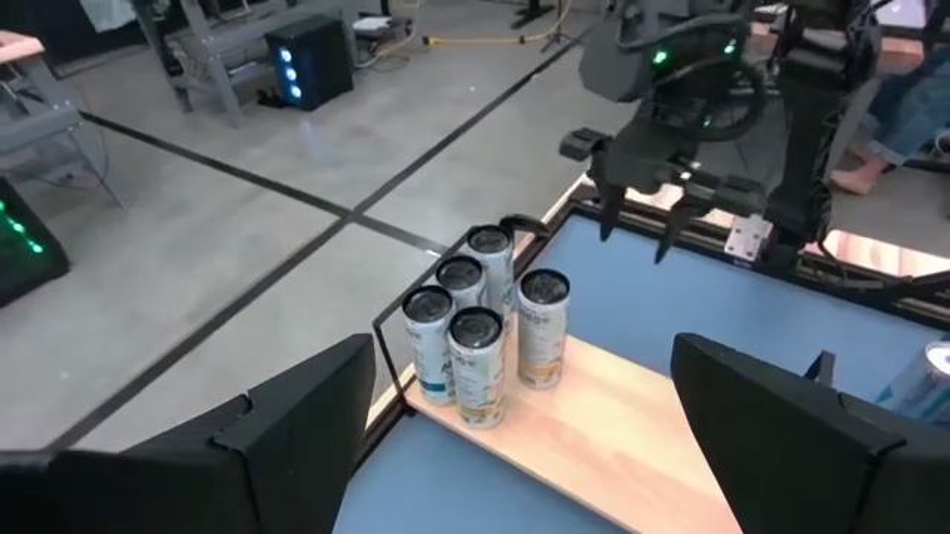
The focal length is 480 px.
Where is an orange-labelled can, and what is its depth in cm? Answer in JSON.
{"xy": [545, 318], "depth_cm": 52.4}
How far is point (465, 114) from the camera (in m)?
3.069
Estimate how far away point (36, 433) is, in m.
1.476
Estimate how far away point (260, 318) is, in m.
1.802
